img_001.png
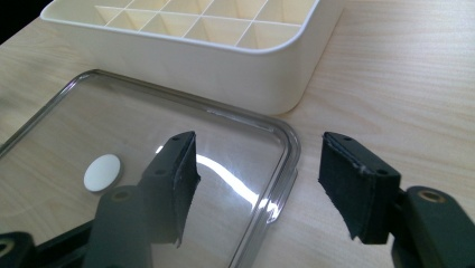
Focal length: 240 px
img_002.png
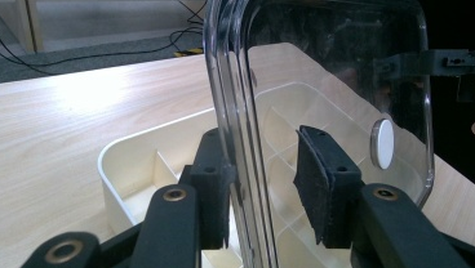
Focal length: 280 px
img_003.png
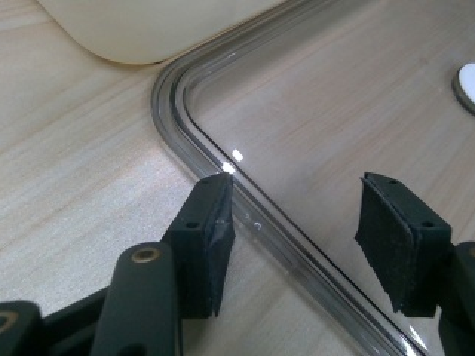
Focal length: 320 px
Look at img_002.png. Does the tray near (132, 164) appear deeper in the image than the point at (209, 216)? Yes.
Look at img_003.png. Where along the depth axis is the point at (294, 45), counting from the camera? 15.6 cm.
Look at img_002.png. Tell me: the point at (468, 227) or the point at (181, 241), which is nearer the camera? The point at (181, 241).
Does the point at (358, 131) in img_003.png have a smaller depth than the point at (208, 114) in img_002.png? Yes.
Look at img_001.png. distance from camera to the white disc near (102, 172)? 21.1 cm.
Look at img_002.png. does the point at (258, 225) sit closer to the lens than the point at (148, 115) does Yes.
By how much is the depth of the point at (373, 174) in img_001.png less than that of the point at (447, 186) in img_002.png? 40.0 cm.
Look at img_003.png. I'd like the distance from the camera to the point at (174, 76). 13.4 cm.
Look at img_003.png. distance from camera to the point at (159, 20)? 11.1 cm.
